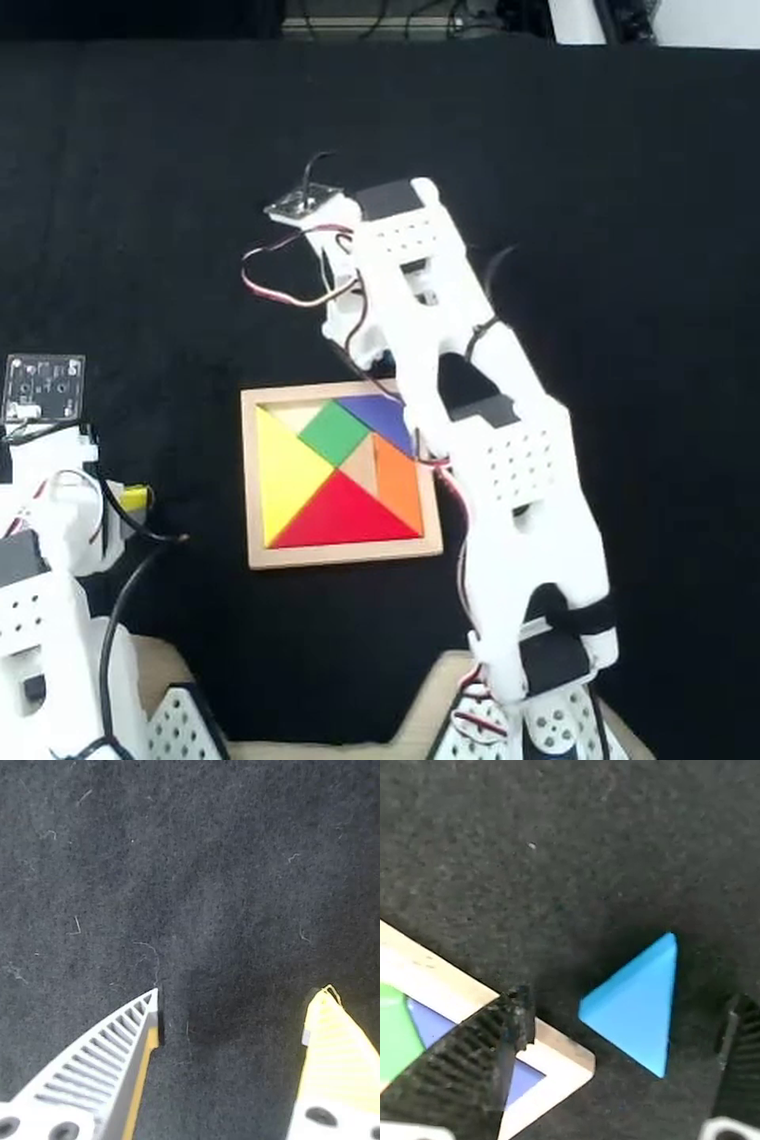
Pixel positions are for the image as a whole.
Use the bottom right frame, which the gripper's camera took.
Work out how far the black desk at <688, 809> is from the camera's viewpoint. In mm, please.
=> ~94 millimeters
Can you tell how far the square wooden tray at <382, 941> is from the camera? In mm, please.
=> ~116 millimeters
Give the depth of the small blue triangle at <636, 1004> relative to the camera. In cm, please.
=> ~11.7 centimeters
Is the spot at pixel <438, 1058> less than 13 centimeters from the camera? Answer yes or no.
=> Yes
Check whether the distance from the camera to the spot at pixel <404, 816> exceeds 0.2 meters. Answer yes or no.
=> No
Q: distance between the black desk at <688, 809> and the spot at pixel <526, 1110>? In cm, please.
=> ~10.9 centimeters
